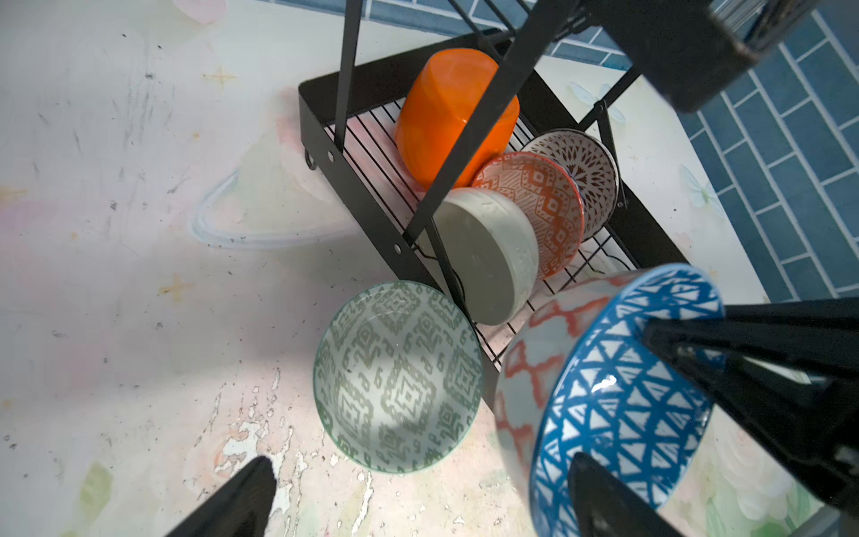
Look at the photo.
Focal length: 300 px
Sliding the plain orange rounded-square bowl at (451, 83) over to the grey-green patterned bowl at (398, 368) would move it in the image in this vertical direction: down.
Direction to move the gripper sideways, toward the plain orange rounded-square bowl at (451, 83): right.
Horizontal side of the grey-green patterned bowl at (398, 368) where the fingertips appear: right
